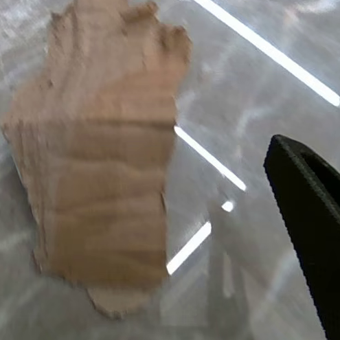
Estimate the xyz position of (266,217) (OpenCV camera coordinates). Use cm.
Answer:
(3.1, 1.6, 15.7)

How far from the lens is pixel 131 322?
140 mm

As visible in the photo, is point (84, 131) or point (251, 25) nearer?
point (84, 131)

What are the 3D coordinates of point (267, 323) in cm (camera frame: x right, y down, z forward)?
(2.9, 4.8, 14.6)

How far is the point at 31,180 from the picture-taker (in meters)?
0.136

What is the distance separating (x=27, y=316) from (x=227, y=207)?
0.075m

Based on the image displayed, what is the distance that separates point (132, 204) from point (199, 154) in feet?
0.114

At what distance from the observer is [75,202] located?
0.448 feet

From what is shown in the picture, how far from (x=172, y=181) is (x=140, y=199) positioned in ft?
0.067

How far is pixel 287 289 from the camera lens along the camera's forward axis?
150 mm

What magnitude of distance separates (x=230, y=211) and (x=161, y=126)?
0.134 feet

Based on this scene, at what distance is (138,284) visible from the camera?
5.61 inches

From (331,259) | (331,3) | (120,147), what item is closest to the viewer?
(331,259)

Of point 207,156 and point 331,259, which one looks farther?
point 207,156

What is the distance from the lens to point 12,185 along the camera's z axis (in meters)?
0.148

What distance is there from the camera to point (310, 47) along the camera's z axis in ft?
0.589

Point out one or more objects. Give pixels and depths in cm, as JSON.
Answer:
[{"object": "tan kraft paper scrap", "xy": [101, 148], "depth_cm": 13.5}]

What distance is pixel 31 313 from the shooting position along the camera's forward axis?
13.6 cm
